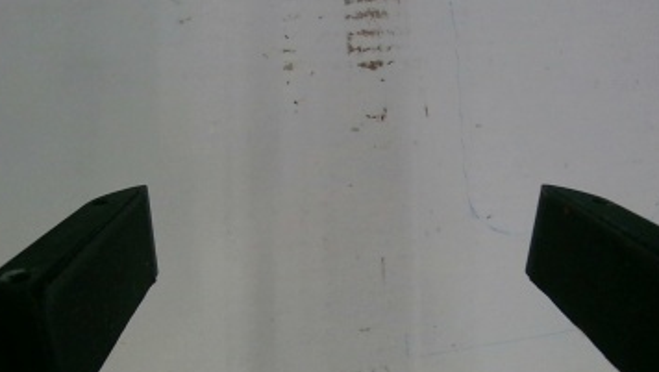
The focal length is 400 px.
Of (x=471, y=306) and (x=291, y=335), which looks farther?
(x=471, y=306)

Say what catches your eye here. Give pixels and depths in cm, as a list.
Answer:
- table (284,234): 24.6 cm

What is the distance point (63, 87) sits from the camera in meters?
0.217

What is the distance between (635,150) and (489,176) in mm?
125

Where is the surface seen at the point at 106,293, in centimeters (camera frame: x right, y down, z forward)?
(-4.1, 2.0, 7.1)

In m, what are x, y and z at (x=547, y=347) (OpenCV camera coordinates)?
(0.150, 0.111, 0.289)

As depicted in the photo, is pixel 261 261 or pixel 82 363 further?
pixel 261 261

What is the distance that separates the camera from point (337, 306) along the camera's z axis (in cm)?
25.3

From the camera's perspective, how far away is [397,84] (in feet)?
0.874

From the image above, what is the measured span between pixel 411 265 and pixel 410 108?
103 mm

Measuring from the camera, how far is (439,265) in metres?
0.271

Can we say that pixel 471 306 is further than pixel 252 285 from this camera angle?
Yes

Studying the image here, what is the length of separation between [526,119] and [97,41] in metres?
0.283

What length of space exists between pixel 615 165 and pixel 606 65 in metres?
0.075

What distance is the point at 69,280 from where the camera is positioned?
0.060m

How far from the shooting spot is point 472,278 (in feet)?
0.907

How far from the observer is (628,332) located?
0.073 m

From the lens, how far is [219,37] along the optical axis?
0.239 m
